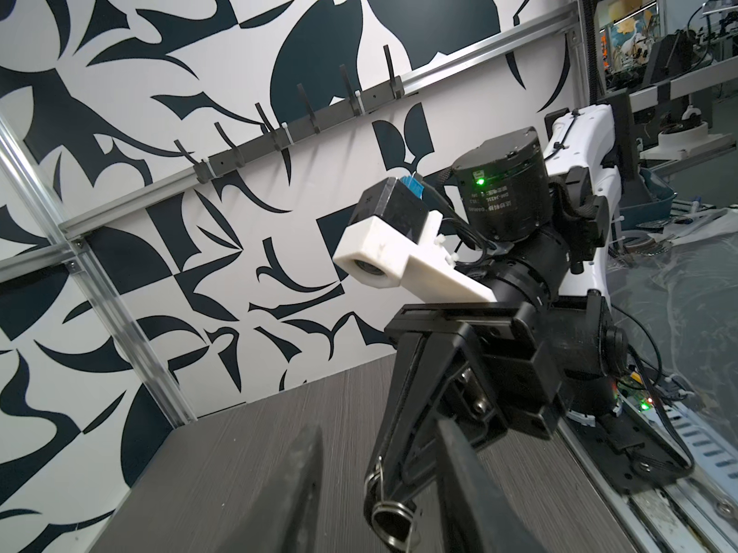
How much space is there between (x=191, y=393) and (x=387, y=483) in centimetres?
77.4

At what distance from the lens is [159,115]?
0.568m

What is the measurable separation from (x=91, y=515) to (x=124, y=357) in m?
0.262

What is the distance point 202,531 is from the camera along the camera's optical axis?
1.487ft

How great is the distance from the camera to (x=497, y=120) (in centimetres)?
56.7

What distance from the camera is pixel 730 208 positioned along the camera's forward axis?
616mm

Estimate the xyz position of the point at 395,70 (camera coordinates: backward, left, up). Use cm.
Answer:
(-53.5, -4.8, 34.4)

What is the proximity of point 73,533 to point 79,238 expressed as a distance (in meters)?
0.482

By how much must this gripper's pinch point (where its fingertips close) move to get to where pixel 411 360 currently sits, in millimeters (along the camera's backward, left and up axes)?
(-80, -23, 3)

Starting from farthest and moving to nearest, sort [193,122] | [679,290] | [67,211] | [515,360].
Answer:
[67,211]
[193,122]
[679,290]
[515,360]

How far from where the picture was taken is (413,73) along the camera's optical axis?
0.521m

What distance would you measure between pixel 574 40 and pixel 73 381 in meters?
1.067

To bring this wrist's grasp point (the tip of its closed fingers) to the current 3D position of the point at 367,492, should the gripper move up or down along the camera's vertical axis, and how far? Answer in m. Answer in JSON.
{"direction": "down", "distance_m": 0.048}

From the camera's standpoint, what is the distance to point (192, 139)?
1.902 ft

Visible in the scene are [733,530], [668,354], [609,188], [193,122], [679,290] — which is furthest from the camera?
[193,122]

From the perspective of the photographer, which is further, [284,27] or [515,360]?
[284,27]

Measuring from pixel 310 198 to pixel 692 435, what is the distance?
618 mm

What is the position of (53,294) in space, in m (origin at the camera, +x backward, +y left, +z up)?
(-0.600, 0.594, -0.030)

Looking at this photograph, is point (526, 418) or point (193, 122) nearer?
point (526, 418)

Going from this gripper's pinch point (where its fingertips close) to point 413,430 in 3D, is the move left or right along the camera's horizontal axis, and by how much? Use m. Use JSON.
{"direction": "right", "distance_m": 0.021}

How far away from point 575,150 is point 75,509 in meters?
0.877

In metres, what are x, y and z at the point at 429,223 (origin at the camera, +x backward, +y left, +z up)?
(-0.162, -0.032, 0.026)

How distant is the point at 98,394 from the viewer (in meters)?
0.620

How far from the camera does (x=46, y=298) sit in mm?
586

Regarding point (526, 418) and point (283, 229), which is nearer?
point (526, 418)

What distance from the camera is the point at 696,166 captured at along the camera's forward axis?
898 mm

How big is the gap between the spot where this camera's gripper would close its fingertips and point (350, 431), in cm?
45.4
